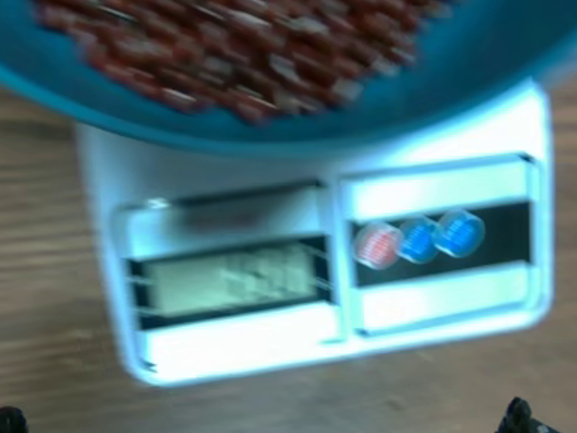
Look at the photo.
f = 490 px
Question: which way does the display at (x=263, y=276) need to move to get to the blue bowl at (x=510, y=36)? left or right? Format: JSON
Answer: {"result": "right"}

Question: Horizontally in the photo, is the path from the white scale at (x=369, y=250) to the display to the right or to the left? Format: JSON
Answer: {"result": "left"}

Question: Check this for me: is the display wider than 50 millimeters? Format: JSON
Answer: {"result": false}

Question: Moving the white scale at (x=369, y=250) toward the blue bowl at (x=510, y=36): up or down, as seen in the picture? Format: JSON
Answer: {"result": "up"}

Question: Compared to the display, which way vertically is the blue bowl at (x=510, y=36) in the image, down or up? Format: JSON
Answer: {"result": "up"}

